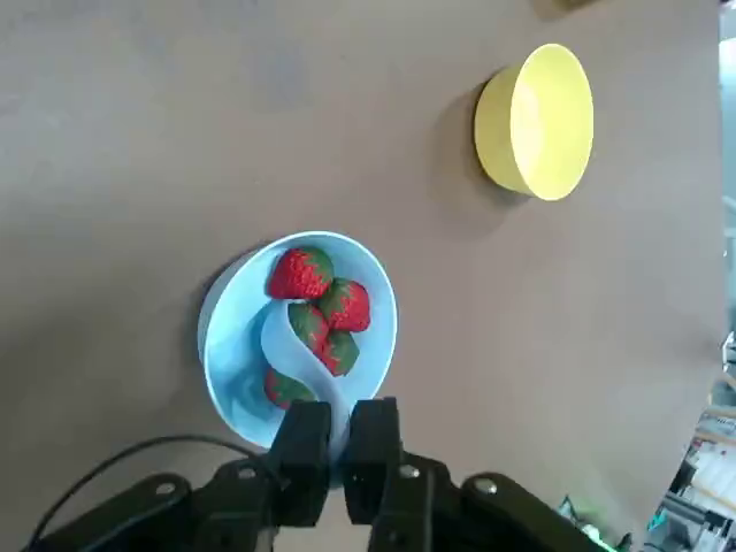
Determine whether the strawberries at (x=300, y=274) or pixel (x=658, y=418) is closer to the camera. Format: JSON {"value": "strawberries at (x=300, y=274)"}
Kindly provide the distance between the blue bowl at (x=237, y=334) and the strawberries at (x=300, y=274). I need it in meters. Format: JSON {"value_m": 0.052}
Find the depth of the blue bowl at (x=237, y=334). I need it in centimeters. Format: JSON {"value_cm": 25.4}
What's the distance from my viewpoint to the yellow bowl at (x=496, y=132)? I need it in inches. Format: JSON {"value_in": 13.3}
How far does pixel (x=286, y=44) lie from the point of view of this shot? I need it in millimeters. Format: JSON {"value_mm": 258}
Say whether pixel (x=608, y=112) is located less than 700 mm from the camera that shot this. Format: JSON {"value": true}
